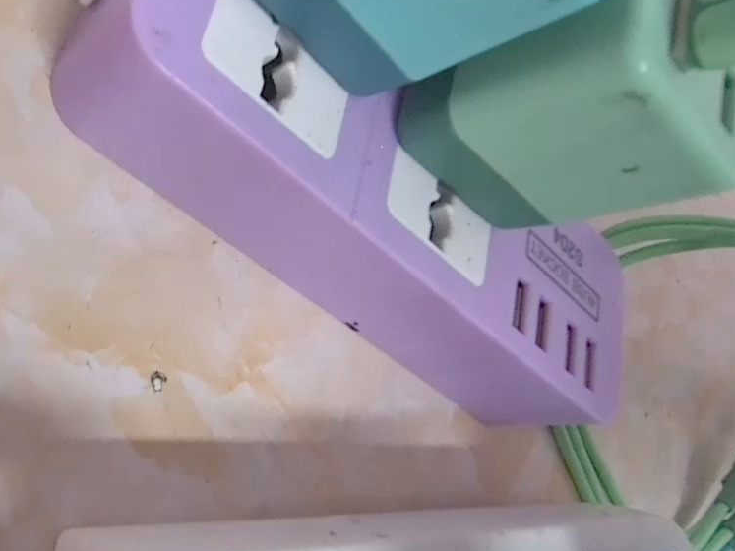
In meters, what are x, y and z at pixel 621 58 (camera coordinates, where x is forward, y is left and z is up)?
(0.121, -0.037, 0.032)

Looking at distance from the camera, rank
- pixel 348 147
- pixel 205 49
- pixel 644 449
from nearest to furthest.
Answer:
pixel 205 49, pixel 348 147, pixel 644 449

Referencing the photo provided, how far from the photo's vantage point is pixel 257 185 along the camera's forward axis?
4.98 inches

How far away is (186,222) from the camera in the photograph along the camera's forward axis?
13.8 centimetres

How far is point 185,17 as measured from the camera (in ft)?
0.350

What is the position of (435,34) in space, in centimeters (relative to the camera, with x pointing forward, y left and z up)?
(12.1, -1.0, 3.8)

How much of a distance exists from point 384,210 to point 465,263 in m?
0.027

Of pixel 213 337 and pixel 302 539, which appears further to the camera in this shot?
pixel 213 337

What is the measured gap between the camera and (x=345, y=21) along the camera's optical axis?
12.0 centimetres

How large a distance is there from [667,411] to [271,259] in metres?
0.209

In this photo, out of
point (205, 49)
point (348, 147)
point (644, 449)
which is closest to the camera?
point (205, 49)

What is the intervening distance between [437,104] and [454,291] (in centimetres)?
3.7

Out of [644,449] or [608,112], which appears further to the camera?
[644,449]

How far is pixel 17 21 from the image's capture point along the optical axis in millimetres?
112

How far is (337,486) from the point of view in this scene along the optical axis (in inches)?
6.40

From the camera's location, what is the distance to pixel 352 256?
14.3 centimetres

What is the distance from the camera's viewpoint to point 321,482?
0.520ft

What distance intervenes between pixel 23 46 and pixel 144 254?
4.5 centimetres

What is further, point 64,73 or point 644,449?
point 644,449

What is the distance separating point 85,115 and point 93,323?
37mm

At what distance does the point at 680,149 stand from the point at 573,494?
0.140 meters

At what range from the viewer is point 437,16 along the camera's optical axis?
0.118m

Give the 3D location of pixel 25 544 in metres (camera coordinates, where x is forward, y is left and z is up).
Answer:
(0.102, 0.057, -0.044)
